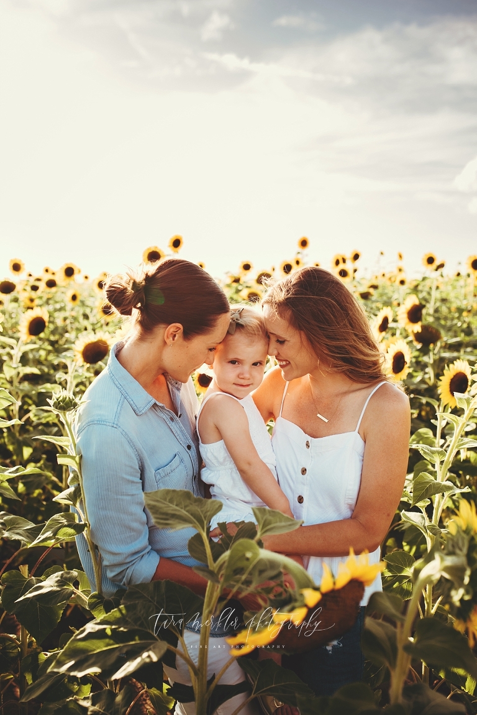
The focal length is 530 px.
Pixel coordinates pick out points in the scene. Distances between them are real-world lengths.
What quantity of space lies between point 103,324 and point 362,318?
4.78m

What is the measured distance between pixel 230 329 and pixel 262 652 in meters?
1.31

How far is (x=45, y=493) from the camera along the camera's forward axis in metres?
3.96

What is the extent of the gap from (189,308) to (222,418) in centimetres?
56

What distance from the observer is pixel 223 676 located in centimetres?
193

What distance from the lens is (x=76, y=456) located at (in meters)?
1.80

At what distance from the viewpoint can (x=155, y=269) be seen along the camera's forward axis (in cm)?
217

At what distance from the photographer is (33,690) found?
3.49 feet

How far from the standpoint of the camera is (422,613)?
7.44ft

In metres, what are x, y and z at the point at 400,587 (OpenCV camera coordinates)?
(0.66, 0.94, 2.15)

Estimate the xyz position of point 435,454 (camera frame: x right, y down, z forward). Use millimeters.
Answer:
(847, 415, 2258)

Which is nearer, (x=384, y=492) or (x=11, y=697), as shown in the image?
(x=384, y=492)

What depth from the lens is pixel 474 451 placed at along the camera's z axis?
3217 millimetres

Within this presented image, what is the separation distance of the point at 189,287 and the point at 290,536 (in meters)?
1.06

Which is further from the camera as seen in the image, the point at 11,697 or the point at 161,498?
the point at 11,697

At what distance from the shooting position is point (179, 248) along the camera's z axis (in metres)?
7.25

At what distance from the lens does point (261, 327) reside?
8.01 feet

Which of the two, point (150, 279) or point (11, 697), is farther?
point (11, 697)

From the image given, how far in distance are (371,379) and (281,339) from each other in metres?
0.43

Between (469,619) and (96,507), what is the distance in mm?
1364

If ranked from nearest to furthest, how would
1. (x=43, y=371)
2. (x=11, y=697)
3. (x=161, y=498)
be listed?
(x=161, y=498) → (x=11, y=697) → (x=43, y=371)

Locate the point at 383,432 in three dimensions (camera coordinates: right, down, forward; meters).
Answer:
(0.58, 0.30, 2.12)

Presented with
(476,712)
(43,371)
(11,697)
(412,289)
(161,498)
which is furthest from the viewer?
(412,289)
